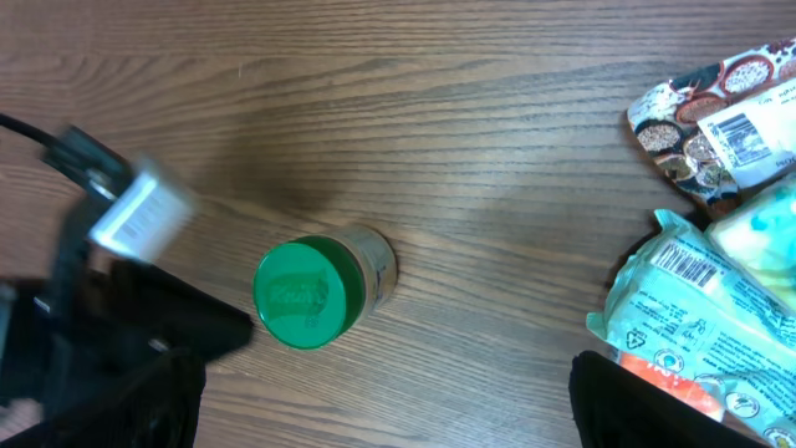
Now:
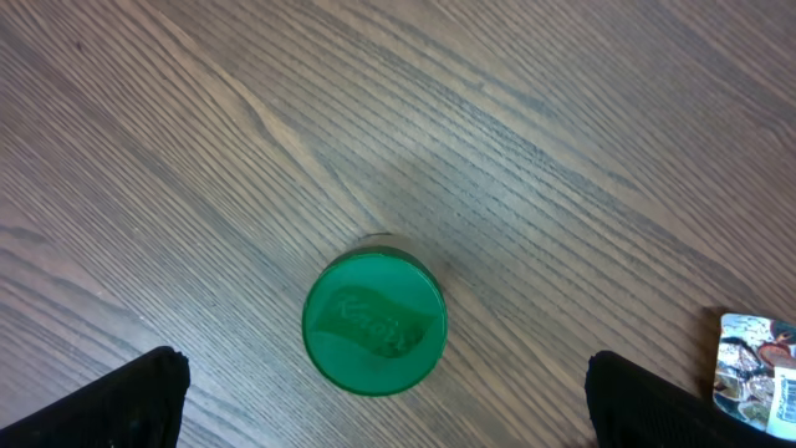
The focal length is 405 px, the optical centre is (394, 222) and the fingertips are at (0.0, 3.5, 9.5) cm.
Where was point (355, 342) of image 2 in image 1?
[295, 314]
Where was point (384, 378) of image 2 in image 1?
[325, 329]
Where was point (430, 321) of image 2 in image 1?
[325, 273]
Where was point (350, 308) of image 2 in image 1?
[279, 293]
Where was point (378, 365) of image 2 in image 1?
[315, 321]
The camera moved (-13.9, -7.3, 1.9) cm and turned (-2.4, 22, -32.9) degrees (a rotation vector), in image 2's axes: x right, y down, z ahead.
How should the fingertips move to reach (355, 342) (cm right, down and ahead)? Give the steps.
In image 1: (295, 314)
Lens distortion: small
Without the rotation = (295, 314) rotated by (2.4, -22, 32.9) degrees = (73, 182)
Parallax in x = 73 - 355 = -282 px
Pixels from centre = 73 - 394 = -321 px
Depth = (focal length * move right - pixels from centre * move ahead) / parallax = (405 * (-13.9) - (-321) * 1.9) / (-282) = (-5629.5 - (-609.9)) / (-282) = -5019.6 / (-282) = 17.8 cm
Right of the camera = (x - centre x) * depth / focal length = (355 - 394) * 17.8 / 405 = -1.7 cm
Down from the camera = (y - centre y) * depth / focal length = (342 - 222) * 17.8 / 405 = 5.3 cm
From the fingertips = (right, down, depth) - fingertips = (-1.7, 5.3, 17.8) - (0.0, 3.5, 9.5) = (-1.7, 1.8, 8.3) cm
Is that point where the fingertips would close? no
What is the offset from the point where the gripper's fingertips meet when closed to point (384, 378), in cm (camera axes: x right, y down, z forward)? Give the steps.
In image 1: (325, 329)
Lens distortion: small
Without the rotation = (325, 329) rotated by (2.4, -22, 32.9) degrees = (100, 217)
Parallax in x = 100 - 384 = -284 px
Pixels from centre = 100 - 394 = -294 px
Depth = (focal length * move right - pixels from centre * move ahead) / parallax = (405 * (-13.9) - (-294) * 1.9) / (-284) = (-5629.5 - (-558.6)) / (-284) = -5070.9 / (-284) = 17.9 cm
Right of the camera = (x - centre x) * depth / focal length = (384 - 394) * 17.9 / 405 = -0.4 cm
Down from the camera = (y - centre y) * depth / focal length = (378 - 222) * 17.9 / 405 = 6.9 cm
From the fingertips = (right, down, depth) - fingertips = (-0.4, 6.9, 17.9) - (0.0, 3.5, 9.5) = (-0.4, 3.4, 8.4) cm
Is that point where the fingertips would close? no
